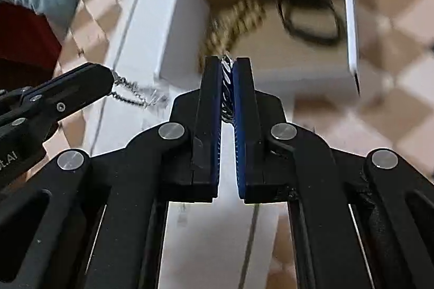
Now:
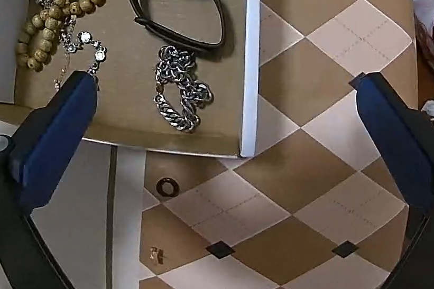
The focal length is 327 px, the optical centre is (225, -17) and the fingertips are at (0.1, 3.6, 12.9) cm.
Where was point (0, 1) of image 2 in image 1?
[190, 28]
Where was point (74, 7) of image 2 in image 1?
[241, 27]
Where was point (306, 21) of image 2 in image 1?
[392, 17]
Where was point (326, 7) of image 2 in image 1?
[404, 6]
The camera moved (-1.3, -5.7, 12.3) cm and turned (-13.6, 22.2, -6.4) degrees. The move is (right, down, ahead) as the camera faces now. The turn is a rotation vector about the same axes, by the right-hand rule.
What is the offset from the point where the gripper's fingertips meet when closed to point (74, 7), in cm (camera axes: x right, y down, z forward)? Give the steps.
In image 1: (241, 27)
Lens distortion: large, but it mostly cancels out here
Corrected for the turn = (241, 27) rotated by (13.6, -22.2, 6.4) degrees = (109, -57)
Parallax in y = -57 - 7 = -64 px
Pixels from centre = -57 - (-17) = -40 px
Depth = (focal length * move down - pixels from centre * move ahead) / parallax = (327 * (-5.7) - (-40) * 12.3) / (-64) = (-1863.9 - (-492)) / (-64) = -1371.9 / (-64) = 21.4 cm
Right of the camera ≈ -10.7 cm
Down from the camera ≈ 1.7 cm
From the fingertips = (right, down, depth) - fingertips = (-10.7, 1.7, 21.4) - (0.1, 3.6, 12.9) = (-10.8, -1.9, 8.5) cm
Is that point where the fingertips would close? no
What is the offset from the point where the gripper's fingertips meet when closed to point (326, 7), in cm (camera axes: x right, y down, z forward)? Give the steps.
In image 1: (404, 6)
Lens distortion: too large to triangulate
Depth ≈ 21.5 cm
Right of the camera ≈ 6.9 cm
Down from the camera ≈ 1.7 cm
From the fingertips = (right, down, depth) - fingertips = (6.9, 1.7, 21.5) - (0.1, 3.6, 12.9) = (6.8, -1.9, 8.6) cm
Is that point where the fingertips would close? no
